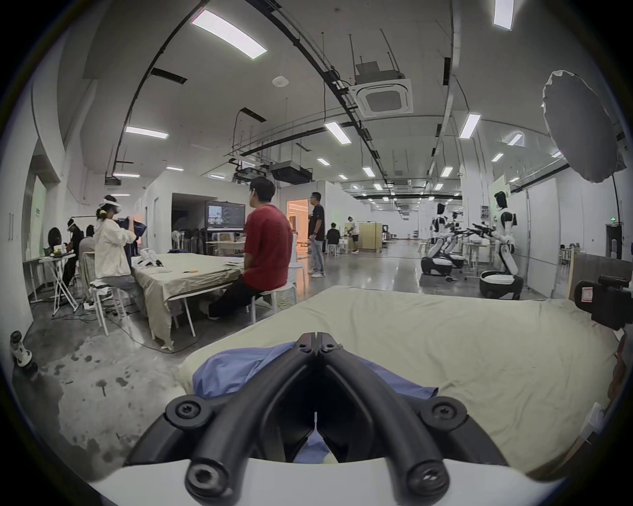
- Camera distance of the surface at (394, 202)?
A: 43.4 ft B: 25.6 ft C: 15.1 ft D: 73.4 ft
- B: 25.6 ft
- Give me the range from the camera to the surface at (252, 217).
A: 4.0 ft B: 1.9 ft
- A: 4.0 ft
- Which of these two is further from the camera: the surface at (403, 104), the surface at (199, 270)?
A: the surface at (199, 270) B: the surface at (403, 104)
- B: the surface at (403, 104)
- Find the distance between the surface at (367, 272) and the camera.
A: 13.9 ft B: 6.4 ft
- A: 13.9 ft
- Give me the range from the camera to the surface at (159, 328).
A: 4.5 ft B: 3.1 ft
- B: 3.1 ft
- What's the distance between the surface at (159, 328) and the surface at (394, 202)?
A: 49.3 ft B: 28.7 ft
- B: 28.7 ft
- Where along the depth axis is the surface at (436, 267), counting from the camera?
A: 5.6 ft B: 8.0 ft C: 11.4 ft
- C: 11.4 ft
